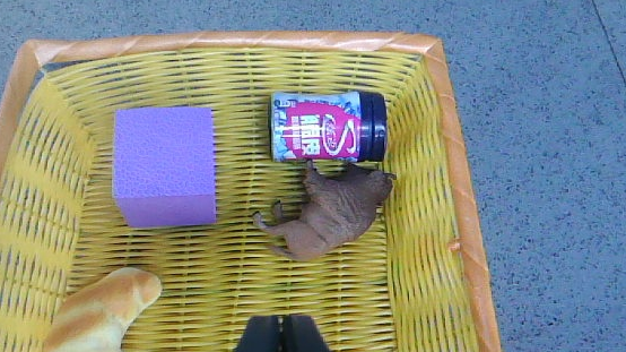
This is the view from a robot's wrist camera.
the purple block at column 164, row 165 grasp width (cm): 6.1
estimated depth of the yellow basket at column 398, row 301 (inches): 14.2
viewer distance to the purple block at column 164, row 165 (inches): 13.4
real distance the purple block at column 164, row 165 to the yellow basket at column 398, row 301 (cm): 17.2
